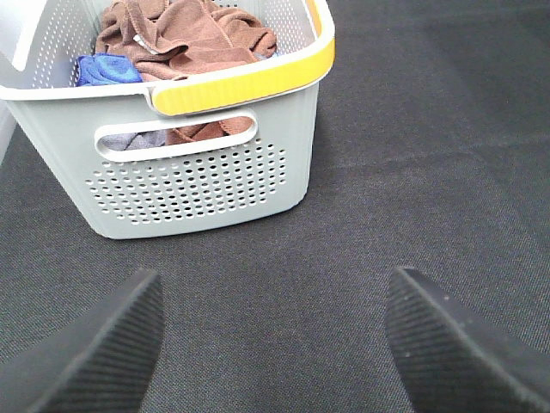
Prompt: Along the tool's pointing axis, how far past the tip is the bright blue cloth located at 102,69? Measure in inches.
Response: Still 15.7 inches.

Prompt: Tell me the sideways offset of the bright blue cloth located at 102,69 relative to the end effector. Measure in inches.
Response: Something like 7.4 inches to the left.

